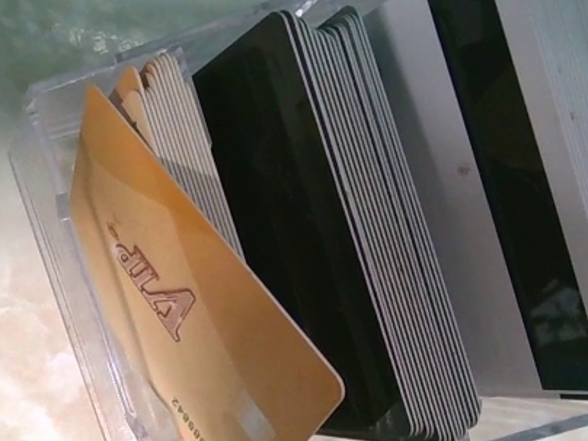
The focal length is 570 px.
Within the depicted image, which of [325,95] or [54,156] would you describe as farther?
[54,156]

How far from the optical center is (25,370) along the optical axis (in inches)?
6.23

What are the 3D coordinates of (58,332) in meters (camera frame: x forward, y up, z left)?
(0.160, -0.033, 0.068)

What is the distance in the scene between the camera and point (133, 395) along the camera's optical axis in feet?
0.53

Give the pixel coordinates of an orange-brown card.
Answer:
[188,335]

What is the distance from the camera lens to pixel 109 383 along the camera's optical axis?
162 mm

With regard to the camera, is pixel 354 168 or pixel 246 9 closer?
pixel 354 168

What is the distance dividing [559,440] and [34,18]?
208 millimetres

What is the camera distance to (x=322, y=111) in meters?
0.10

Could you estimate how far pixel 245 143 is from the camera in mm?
111

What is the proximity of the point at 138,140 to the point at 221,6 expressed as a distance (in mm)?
83

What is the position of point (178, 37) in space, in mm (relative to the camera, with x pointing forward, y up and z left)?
(170, 53, 34)

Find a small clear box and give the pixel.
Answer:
(93, 364)

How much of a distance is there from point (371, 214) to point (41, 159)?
107mm

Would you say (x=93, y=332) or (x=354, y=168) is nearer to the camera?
(x=354, y=168)

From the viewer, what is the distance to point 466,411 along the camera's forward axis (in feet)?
0.35

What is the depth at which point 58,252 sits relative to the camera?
162 millimetres

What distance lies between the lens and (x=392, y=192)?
104 mm
